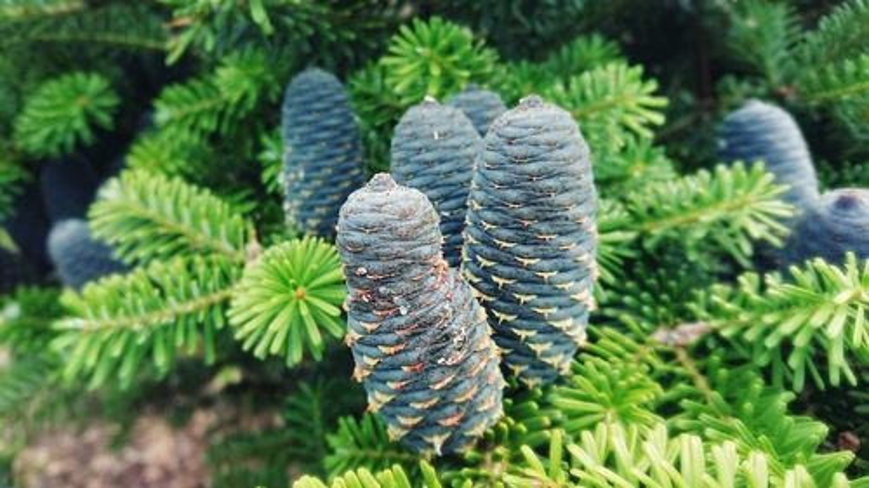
Let's figure out how wide the fir cone at column 532, row 238 is. Use millimetres. A rough figure will do. Format: JSON
=> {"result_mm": 28}
Not the length, the width: how wide is the conifer branch at column 145, row 318? Use millimetres. A rough figure will do. Format: JSON
=> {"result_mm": 27}
Measure longest side of the fir cone at column 532, row 238. Use millimetres. A rough figure will do. Format: JSON
=> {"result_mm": 62}
